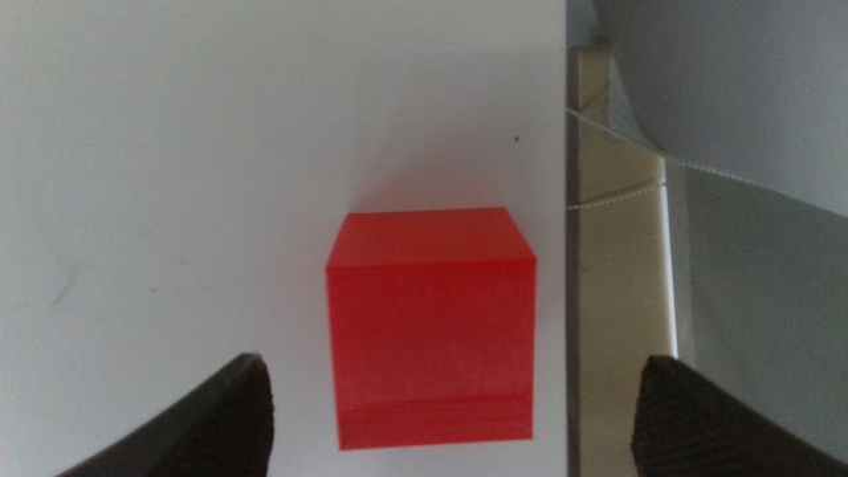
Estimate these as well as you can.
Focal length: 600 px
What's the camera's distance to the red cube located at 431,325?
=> 14.4 cm.
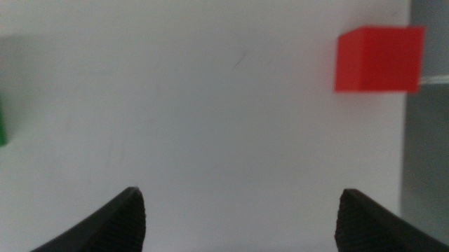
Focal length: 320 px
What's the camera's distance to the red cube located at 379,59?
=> 25.2 cm.
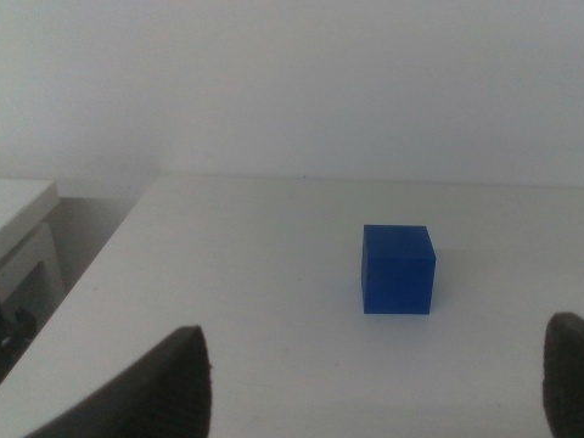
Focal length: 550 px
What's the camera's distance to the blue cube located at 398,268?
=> 39.0 cm.
